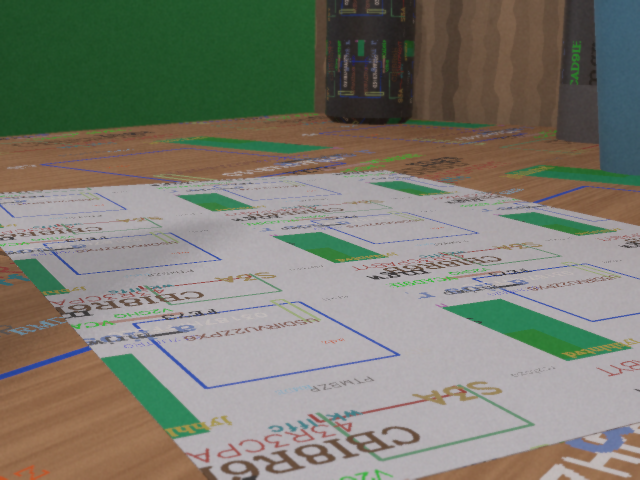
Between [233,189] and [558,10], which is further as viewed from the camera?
[558,10]

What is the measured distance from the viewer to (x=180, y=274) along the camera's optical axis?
0.25 metres

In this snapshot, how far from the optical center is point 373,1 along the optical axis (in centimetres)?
74.3

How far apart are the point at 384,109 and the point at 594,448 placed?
0.64 metres

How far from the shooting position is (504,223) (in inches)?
12.86

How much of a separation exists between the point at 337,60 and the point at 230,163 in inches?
11.87

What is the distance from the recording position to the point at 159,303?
0.22 meters

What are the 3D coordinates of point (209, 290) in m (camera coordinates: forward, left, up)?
(0.230, 0.028, -0.013)

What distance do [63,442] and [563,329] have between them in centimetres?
11.3

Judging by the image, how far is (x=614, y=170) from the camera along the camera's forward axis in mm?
473

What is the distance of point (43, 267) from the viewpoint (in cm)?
25.2

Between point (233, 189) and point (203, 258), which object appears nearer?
point (203, 258)

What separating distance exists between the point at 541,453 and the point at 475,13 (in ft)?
2.39

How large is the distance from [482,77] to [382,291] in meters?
0.63

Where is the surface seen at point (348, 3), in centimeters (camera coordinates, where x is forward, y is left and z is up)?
(74.9, -2.4, 19.6)

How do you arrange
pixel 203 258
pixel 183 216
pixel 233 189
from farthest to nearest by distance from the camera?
pixel 233 189 → pixel 183 216 → pixel 203 258

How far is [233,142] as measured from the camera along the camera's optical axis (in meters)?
0.61

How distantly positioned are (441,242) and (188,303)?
104mm

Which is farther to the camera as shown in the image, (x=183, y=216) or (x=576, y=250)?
(x=183, y=216)

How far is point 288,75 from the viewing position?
3.60 meters

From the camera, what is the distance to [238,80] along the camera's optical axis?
144.26 inches

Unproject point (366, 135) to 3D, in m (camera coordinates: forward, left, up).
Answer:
(0.670, -0.034, 0.077)

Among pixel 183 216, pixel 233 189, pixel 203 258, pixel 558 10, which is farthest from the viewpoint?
pixel 558 10
